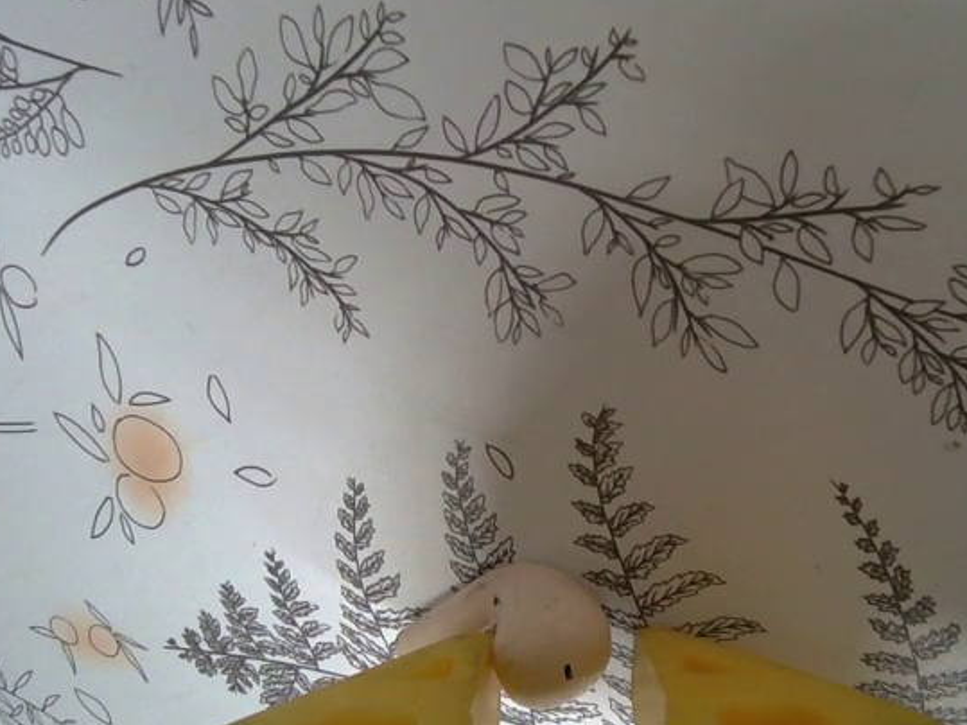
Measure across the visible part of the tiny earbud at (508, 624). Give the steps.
Real size ≈ 2.4 cm
Opposite edges: (444, 599), (608, 664)
Size in pixels = √((608 − 444)² + (664 − 599)²) = 176 px
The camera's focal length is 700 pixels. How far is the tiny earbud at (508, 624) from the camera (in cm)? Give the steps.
Distance from the camera = focal length × real size ÷ size in pixels = 700 × 2.4 ÷ 176 = 9.5 cm
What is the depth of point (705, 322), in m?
0.08
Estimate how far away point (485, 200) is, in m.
0.08
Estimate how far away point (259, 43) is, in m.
0.08
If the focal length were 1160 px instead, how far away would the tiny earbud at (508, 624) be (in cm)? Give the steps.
Distance from the camera = focal length × real size ÷ size in pixels = 1160 × 2.4 ÷ 176 = 15.8 cm
